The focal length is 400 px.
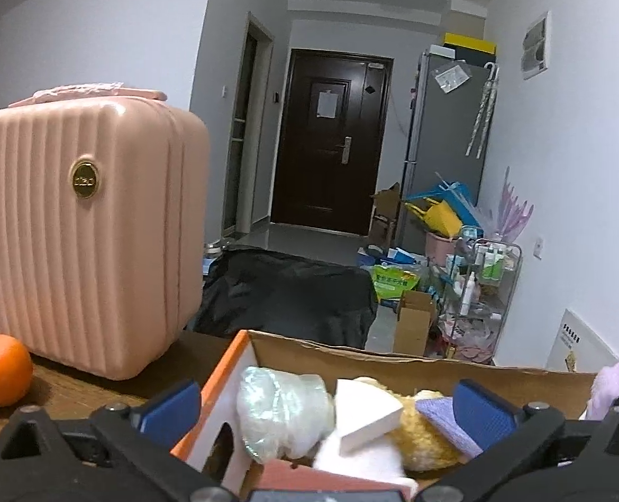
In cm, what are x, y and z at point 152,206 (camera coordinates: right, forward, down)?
(-11.5, 27.4, -3.4)

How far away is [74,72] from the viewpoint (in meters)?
2.411

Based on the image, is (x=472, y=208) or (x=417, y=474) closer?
(x=417, y=474)

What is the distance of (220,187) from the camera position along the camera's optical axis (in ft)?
10.654

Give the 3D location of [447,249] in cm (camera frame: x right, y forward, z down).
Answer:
(82.6, 227.5, -1.7)

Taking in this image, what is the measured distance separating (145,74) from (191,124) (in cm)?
252.3

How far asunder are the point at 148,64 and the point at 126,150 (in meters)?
2.607

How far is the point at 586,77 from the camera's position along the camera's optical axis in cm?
113.5

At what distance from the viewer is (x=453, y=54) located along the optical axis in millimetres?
2452

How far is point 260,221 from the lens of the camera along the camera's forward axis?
15.542 feet

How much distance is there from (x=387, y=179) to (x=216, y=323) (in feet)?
12.135

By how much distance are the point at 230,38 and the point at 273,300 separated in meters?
2.445

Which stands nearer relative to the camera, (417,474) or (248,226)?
(417,474)

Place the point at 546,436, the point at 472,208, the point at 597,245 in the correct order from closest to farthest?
the point at 546,436 < the point at 597,245 < the point at 472,208

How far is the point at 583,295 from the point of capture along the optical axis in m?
1.065

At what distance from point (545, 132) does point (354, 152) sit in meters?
2.996

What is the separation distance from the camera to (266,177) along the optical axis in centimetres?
444.2

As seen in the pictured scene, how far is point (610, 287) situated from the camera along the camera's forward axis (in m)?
0.921

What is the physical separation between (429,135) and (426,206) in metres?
0.525

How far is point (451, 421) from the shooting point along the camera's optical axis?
209mm

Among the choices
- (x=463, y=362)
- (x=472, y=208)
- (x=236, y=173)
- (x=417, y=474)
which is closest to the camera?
(x=417, y=474)

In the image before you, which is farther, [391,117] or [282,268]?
[391,117]

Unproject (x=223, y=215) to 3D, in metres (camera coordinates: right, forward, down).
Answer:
(-0.769, 3.491, -0.321)
